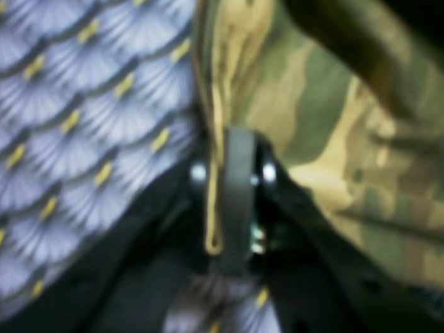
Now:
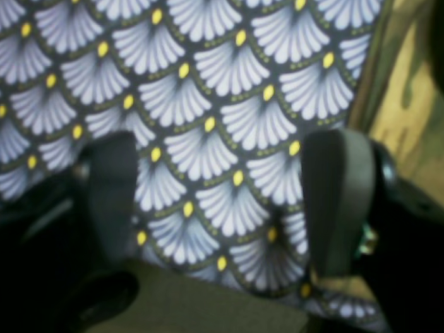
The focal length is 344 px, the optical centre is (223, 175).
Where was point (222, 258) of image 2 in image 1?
out of view
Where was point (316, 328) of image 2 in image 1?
out of view
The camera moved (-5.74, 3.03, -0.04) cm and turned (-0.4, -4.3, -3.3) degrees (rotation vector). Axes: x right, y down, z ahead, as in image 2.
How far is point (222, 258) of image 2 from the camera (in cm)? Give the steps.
Same point in image 1: out of view, so can't triangulate
Depth ~ 15.9 cm
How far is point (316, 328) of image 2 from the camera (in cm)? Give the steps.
Same point in image 1: out of view, so can't triangulate
Depth ~ 96.9 cm
